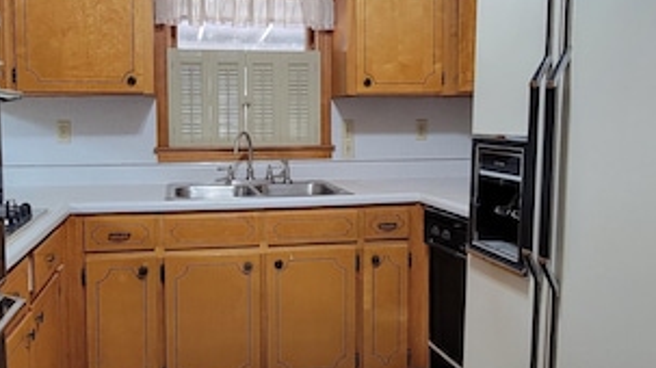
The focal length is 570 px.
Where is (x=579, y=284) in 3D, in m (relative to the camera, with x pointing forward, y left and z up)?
(1.37, -0.56, -0.22)

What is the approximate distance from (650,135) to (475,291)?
798mm

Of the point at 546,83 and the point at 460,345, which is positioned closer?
the point at 546,83

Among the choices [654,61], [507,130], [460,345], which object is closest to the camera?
[654,61]

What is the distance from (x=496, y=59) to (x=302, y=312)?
1.40 m

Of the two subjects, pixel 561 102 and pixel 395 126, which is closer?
pixel 561 102

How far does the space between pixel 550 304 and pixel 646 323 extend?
278 millimetres

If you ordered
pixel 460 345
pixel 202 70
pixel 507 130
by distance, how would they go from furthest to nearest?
pixel 202 70, pixel 460 345, pixel 507 130

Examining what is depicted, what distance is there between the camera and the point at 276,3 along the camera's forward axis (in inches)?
112

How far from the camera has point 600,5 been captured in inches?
49.8

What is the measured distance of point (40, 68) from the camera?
2.39m

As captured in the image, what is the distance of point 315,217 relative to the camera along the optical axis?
2.49 meters

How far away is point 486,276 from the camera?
5.74 feet

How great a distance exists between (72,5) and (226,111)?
34.7 inches

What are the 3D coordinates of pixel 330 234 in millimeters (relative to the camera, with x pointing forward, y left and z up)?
(2512, 2, -215)

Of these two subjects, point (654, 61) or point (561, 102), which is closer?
point (654, 61)

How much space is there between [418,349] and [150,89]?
5.57 ft

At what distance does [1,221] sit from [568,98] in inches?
52.2

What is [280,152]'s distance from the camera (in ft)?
9.77

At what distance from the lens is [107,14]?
8.01 feet

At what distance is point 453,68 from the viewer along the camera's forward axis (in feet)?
9.56

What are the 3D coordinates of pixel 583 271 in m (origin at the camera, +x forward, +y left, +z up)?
(1.35, -0.57, -0.19)

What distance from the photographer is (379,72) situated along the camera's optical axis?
282cm
